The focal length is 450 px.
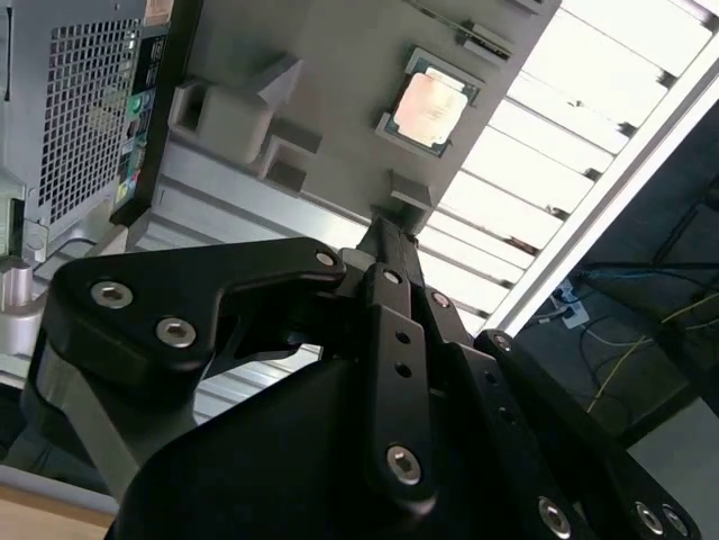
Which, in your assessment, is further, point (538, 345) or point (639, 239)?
point (538, 345)

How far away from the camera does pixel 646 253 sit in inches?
50.65

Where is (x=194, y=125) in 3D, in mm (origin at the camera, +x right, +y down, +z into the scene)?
(-114, -100, 311)

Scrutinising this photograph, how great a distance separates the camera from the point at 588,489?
0.288 ft

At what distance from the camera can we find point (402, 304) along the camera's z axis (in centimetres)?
11.1

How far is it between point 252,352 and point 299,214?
0.29 m

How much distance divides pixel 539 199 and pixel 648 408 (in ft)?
5.46

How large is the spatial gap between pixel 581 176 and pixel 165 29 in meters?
0.33

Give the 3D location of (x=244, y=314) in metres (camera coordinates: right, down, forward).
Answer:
(-0.024, 0.010, 0.095)

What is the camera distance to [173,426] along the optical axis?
6.9 cm

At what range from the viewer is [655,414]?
162.1 cm

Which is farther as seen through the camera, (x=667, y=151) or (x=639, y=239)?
(x=639, y=239)

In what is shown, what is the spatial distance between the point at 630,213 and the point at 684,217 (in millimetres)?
148

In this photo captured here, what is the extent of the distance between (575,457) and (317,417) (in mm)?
58

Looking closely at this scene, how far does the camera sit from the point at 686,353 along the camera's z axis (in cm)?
133.4

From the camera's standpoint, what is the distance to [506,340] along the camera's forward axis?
0.12m

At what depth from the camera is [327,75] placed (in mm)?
319

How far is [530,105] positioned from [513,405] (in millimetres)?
300

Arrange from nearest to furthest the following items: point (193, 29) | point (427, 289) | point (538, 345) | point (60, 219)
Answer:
point (427, 289) → point (60, 219) → point (193, 29) → point (538, 345)

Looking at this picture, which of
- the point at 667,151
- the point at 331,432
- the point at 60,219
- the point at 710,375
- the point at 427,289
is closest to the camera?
the point at 331,432

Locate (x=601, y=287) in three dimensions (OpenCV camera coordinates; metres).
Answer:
(0.737, 0.060, 1.334)

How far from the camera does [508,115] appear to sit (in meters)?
0.33

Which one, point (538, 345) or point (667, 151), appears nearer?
point (667, 151)
